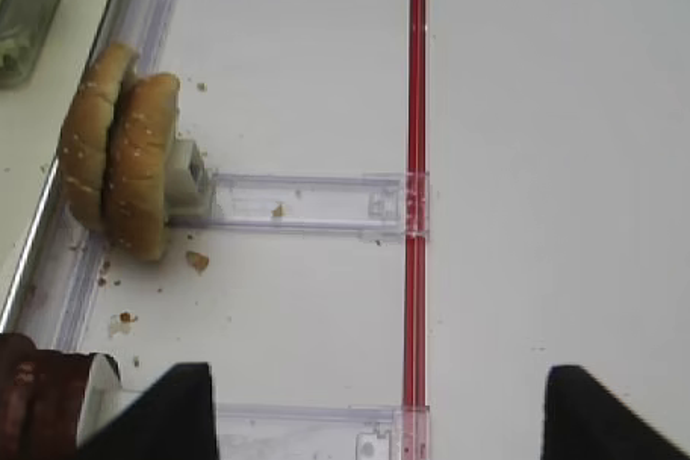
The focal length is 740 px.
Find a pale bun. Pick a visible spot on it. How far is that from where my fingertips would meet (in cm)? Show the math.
Where the fingertips would meet: at (379, 422), depth ≈ 11.9 cm
Pale bun: at (85, 130), depth ≈ 31.4 cm
Ahead = object depth − fingertip depth = 31.4 − 11.9 = 19.5 cm
Right of the fingertips ≈ -12.5 cm
Down from the fingertips ≈ -7.0 cm
Straight-line distance = √(ahead² + right² + down²) = √(19.5² + (-12.5)² + (-7.0)²) = 24.2 cm
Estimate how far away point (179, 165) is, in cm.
35.1
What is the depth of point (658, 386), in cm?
34.3
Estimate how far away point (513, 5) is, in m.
0.482
